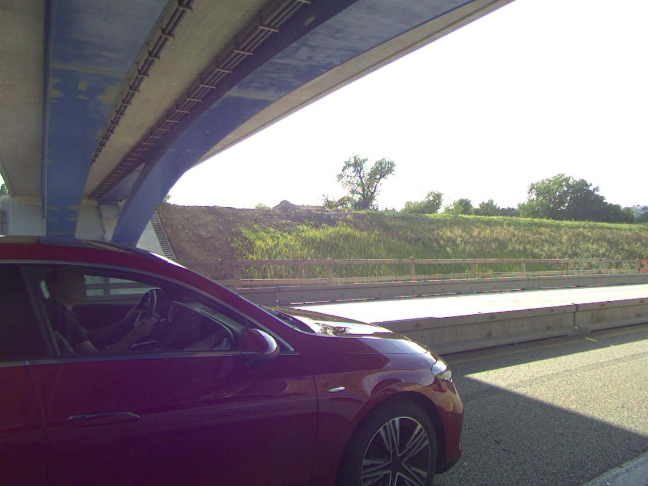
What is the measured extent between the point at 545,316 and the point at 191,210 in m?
46.6

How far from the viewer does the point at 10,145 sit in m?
23.5

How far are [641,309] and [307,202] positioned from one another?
54.0 m

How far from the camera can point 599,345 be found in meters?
6.90

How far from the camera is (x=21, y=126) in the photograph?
19633mm

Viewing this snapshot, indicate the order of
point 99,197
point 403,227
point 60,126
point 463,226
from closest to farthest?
point 60,126
point 99,197
point 403,227
point 463,226

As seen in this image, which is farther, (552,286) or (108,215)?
(108,215)

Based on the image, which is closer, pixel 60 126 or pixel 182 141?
pixel 60 126

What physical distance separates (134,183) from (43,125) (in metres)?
8.25

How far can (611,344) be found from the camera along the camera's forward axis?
22.4 ft

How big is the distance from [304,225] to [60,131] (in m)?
38.4

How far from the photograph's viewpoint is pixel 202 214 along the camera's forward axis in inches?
1967

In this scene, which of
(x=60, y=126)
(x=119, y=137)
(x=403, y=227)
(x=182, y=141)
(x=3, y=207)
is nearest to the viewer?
(x=60, y=126)

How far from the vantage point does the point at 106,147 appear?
24.6 metres

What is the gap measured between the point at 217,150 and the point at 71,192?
945cm

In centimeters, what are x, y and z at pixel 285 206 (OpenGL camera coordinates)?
(-522, 468, -5916)

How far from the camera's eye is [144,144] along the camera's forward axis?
23090 millimetres

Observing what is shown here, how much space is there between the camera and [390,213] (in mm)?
67210

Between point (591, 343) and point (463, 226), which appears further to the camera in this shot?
point (463, 226)

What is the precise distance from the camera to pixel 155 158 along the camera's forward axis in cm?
2275

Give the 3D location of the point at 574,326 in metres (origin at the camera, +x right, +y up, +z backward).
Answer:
(4.28, -1.38, -7.79)

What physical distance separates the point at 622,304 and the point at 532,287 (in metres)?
8.60

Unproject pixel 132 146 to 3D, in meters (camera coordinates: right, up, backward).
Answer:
(-10.76, 5.19, -24.04)
